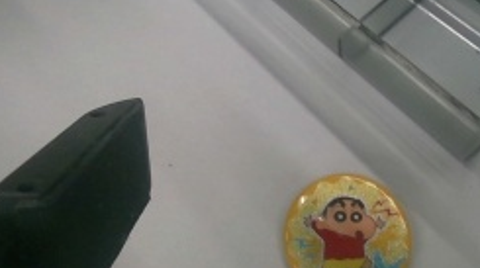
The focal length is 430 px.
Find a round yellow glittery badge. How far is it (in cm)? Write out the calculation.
Pixel: (345, 227)
Opposite edges: (285, 240), (410, 240)
Apparent span = 410 − 285 = 125 px
Real span ≈ 4.2 cm
Distance = focal length × real span / apparent span = 430 × 4.2 / 125 = 14.4 cm
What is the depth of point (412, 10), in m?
0.189
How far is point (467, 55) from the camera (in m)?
0.177
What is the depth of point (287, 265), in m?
0.152
